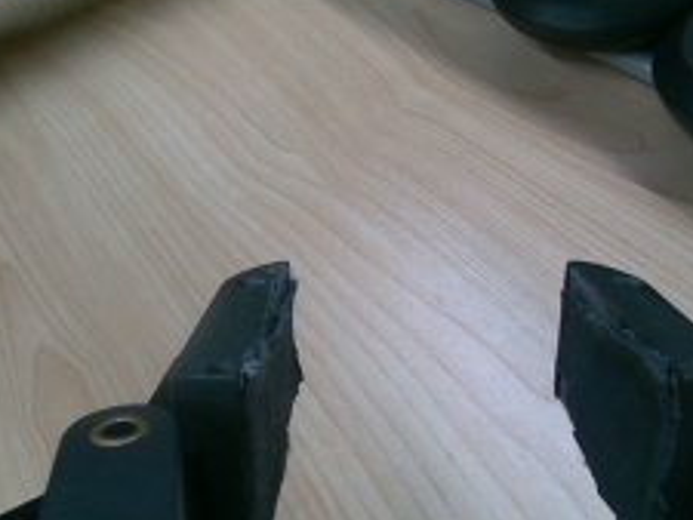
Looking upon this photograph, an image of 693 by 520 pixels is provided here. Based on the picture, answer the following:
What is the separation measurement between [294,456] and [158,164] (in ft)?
0.54

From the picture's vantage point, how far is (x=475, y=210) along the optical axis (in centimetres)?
24.5

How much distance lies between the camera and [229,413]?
7.2 cm

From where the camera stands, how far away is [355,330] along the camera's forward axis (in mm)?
230

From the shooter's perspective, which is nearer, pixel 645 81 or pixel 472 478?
pixel 472 478

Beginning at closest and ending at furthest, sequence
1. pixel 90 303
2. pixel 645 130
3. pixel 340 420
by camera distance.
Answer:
pixel 340 420, pixel 645 130, pixel 90 303

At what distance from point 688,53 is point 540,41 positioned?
65 mm

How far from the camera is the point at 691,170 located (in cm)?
22.8

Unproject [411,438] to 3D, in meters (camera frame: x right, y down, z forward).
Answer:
(0.020, 0.054, 0.202)

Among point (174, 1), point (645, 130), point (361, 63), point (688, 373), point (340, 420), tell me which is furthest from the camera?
point (174, 1)

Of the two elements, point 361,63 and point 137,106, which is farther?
point 137,106

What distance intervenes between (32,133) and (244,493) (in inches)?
13.29

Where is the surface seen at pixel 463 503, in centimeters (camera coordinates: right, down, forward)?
(3.3, 6.9, 18.6)

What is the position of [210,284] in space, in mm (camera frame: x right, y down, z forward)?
(-52, 10, 261)

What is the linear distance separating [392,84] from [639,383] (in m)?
0.24

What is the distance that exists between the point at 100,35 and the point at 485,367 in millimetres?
314

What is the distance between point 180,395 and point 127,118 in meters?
0.30

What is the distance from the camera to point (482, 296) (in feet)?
0.73

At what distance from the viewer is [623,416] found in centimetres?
8.0

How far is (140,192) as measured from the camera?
306mm

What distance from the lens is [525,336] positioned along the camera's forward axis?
0.689 ft

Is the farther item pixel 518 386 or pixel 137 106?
pixel 137 106

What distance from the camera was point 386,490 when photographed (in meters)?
0.19
